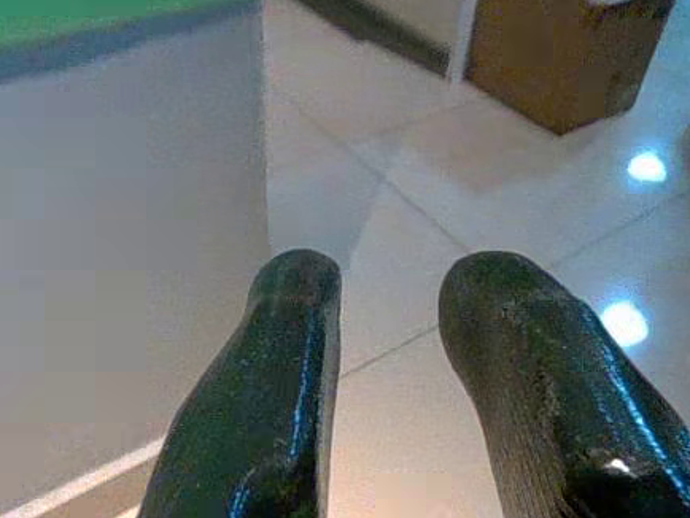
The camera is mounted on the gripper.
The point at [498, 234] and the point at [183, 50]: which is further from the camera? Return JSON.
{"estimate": "point at [498, 234]"}

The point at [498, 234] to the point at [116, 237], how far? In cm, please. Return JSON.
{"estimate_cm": 81.5}

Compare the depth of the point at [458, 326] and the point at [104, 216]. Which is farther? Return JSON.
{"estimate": "point at [104, 216]"}

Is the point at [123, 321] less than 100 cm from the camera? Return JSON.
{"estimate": true}

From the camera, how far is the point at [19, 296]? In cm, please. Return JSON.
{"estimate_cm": 52.4}

